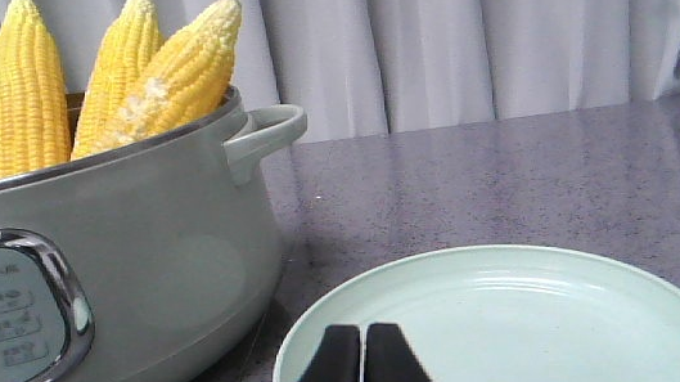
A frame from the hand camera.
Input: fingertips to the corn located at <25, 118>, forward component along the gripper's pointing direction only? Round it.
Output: about 30 centimeters
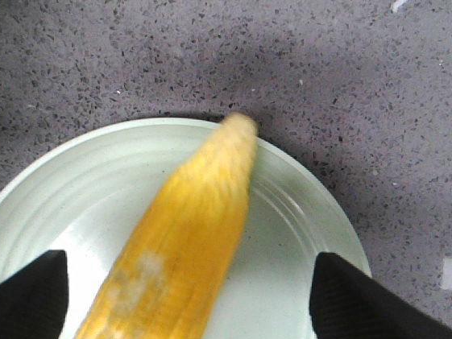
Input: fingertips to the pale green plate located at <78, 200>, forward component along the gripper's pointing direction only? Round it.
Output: about 8 centimeters
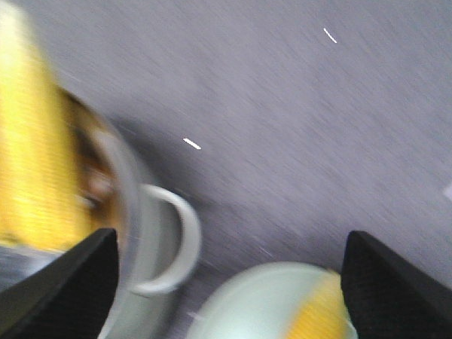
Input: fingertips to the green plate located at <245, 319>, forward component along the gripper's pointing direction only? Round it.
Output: about 16 centimeters
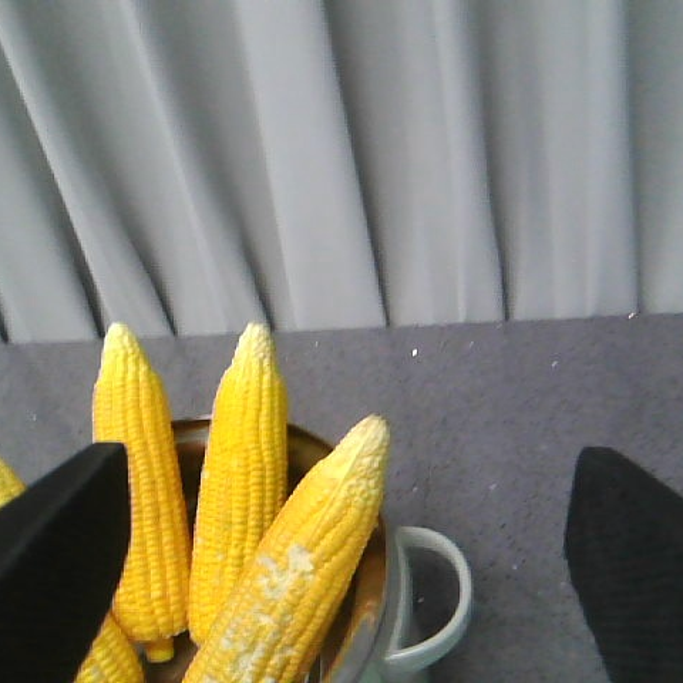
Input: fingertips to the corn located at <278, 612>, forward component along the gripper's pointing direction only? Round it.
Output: about 16 centimeters
